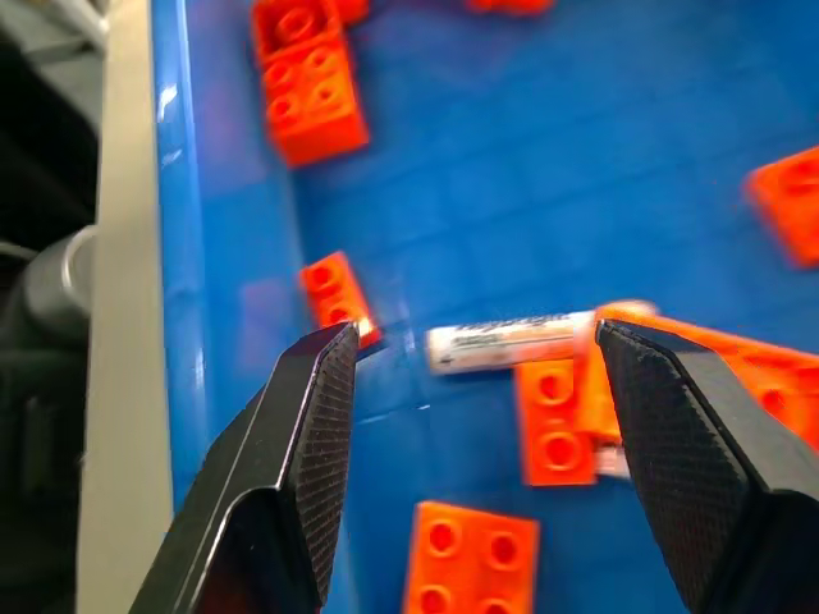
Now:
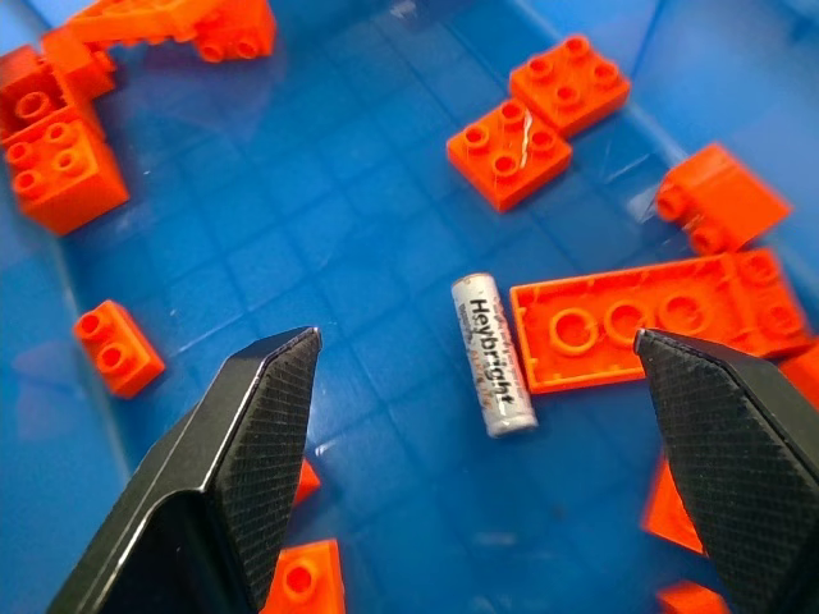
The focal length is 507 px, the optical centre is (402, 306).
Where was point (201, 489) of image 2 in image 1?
on the gripper
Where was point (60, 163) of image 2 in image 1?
[320, 94]
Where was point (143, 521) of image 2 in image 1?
on the gripper
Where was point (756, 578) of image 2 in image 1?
on the gripper
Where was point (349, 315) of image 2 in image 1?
hidden
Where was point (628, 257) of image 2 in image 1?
out of view
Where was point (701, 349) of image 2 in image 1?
on the gripper
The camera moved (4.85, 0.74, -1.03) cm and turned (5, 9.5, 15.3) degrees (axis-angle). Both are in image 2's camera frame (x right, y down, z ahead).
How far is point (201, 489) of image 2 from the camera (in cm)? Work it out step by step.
Match in image 1: it moves with the camera, so can't triangulate
Depth by eye ≈ 5.7 cm
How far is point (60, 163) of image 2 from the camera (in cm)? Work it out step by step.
Match in image 1: (320, 94)
Lens distortion: small
Corrected for the turn = (320, 94) rotated by (-5, -9.5, -15.3) degrees = (186, 175)
Disparity in x = 186 - 60 = 126 px
Pixels from centre = 186 - 402 = -216 px
Depth = (focal length * move right - pixels from centre * move ahead) / disparity = (507 * 4.85 - (-216) * (-1.03)) / 126 = (2458.95 - 222.48) / 126 = 2236.47 / 126 = 17.7 cm
